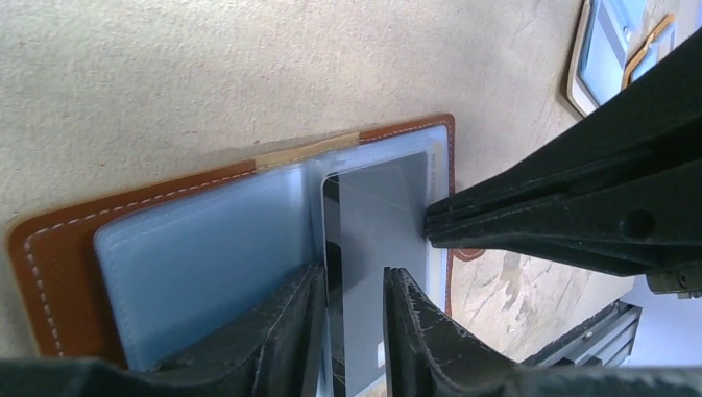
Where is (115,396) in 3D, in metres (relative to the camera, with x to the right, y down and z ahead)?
(-0.018, 0.015, 0.035)

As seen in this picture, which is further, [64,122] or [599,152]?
[599,152]

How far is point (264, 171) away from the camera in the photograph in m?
0.132

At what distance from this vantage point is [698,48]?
97 mm

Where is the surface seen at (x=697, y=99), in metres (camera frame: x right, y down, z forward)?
(0.080, -0.023, 0.098)

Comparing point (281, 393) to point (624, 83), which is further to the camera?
point (624, 83)

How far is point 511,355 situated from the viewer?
30.8 cm

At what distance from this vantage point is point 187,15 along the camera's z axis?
110 millimetres

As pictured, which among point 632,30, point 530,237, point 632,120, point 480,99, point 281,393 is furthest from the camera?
point 632,30

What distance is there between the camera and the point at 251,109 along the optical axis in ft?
0.417

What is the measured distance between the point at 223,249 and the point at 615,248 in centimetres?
12.3

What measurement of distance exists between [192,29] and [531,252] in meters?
0.135

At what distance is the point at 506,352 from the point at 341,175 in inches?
8.62

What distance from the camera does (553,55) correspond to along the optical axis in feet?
0.844

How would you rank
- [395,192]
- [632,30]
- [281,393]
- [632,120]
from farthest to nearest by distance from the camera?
[632,30] → [395,192] → [632,120] → [281,393]

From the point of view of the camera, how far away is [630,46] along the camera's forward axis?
1.161 ft

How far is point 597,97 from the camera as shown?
295mm

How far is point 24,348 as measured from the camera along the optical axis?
100 millimetres

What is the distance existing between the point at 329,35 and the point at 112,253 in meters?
0.087

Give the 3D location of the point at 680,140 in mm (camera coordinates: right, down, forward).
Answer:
(82, -15, 106)

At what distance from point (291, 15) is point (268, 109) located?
0.091 ft

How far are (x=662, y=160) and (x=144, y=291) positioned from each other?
13.6cm
